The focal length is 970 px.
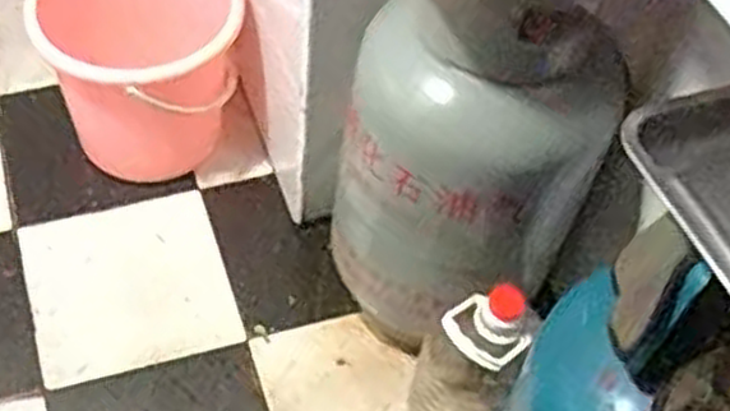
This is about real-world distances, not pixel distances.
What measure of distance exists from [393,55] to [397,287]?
327 millimetres

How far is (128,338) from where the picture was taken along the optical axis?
4.663 feet

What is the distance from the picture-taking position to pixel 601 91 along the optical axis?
3.354 feet

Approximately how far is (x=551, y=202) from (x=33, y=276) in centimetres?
79.3

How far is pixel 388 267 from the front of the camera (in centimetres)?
128.3

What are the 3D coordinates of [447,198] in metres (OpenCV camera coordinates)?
(0.093, -0.008, 1.122)

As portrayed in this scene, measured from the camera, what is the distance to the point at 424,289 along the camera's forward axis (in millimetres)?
1255

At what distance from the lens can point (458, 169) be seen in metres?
1.142

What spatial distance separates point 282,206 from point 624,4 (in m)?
0.736

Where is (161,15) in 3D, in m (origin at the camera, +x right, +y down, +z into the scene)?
(-0.334, -0.310, 1.572)

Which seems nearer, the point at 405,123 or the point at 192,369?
the point at 405,123

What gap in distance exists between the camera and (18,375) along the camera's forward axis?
1367 millimetres

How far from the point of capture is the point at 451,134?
1.126 metres

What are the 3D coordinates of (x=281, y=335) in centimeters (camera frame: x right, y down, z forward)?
(-12.6, 19.4, 144.8)

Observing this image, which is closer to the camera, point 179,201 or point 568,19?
point 568,19

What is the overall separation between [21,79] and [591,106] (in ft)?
3.685

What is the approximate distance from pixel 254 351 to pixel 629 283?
57.9 centimetres

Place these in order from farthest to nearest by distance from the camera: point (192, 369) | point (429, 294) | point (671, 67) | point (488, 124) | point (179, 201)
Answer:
point (179, 201)
point (192, 369)
point (429, 294)
point (488, 124)
point (671, 67)

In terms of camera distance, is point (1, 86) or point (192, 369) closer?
point (192, 369)

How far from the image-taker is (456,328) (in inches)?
44.18

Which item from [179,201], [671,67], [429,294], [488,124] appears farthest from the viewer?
[179,201]

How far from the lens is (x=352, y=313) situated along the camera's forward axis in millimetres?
1457

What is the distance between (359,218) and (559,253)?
0.871ft
